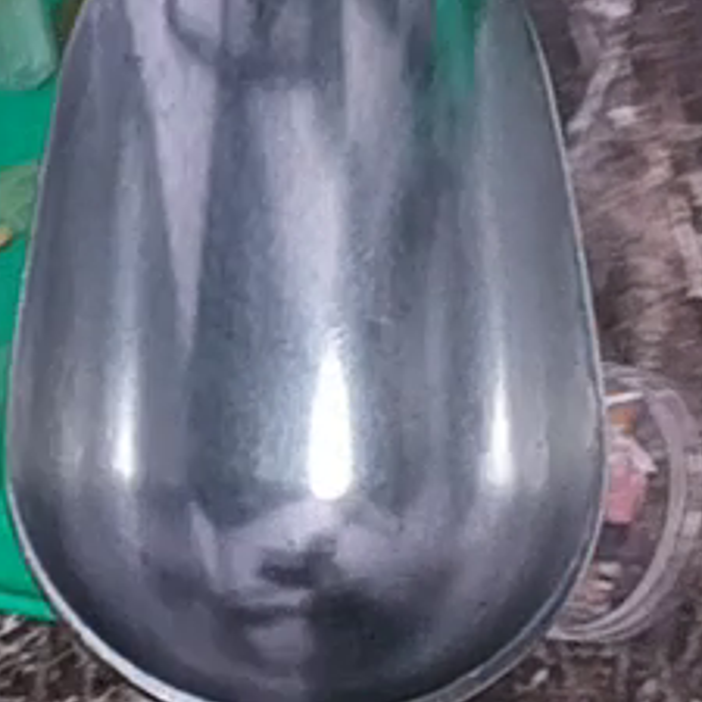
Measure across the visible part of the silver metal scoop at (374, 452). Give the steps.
Physical size ~ 5.7 cm
Edge pixels: (7, 452), (603, 452)
Apparent size = 603 - 7 = 596 px
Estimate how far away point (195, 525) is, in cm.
9.0
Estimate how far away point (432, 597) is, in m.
0.09
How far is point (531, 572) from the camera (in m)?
0.09
